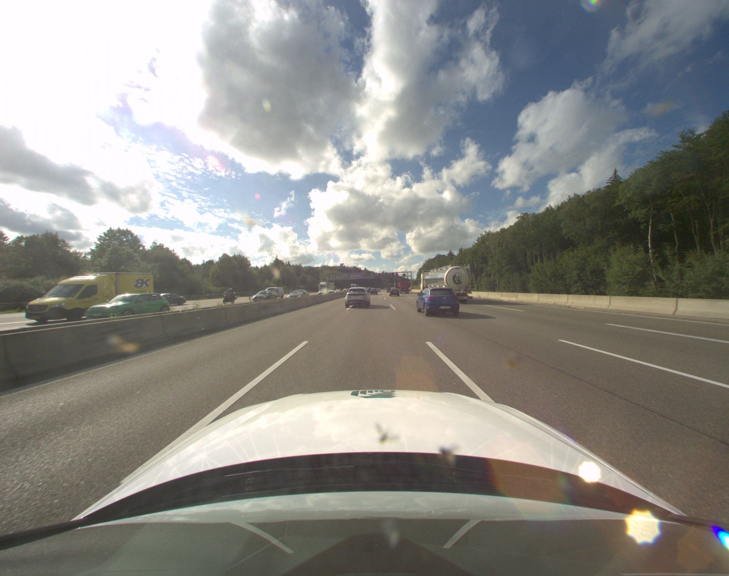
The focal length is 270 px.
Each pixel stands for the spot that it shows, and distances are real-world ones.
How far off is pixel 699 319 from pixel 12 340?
20.9m

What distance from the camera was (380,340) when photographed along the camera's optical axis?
8.02 m

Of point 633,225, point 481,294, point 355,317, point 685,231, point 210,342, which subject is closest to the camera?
point 210,342

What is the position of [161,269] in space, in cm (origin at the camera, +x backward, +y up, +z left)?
(-4691, 292, 3572)

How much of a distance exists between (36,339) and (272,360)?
4385 millimetres

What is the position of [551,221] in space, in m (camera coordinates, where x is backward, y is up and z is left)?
(-52.46, 12.28, -34.97)

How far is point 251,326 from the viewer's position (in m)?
11.5

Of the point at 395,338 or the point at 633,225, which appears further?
the point at 633,225

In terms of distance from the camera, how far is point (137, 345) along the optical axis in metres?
7.19

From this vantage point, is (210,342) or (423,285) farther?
(423,285)

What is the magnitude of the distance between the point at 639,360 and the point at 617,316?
9.73 meters

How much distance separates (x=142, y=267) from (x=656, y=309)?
59.1 m

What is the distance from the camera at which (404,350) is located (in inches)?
260

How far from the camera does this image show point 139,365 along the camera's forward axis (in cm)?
561

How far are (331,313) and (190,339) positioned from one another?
889cm

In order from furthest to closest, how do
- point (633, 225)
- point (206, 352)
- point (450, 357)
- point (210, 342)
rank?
point (633, 225)
point (210, 342)
point (206, 352)
point (450, 357)

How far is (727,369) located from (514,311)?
11.5 metres

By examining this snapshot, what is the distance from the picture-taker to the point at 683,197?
3579 centimetres

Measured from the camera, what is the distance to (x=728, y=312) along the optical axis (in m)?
10.8

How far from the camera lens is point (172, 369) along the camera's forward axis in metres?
5.31

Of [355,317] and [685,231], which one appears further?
[685,231]

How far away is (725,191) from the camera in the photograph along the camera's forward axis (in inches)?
1288

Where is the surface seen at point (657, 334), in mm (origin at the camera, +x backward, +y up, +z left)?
(-8104, -1415, -8560)
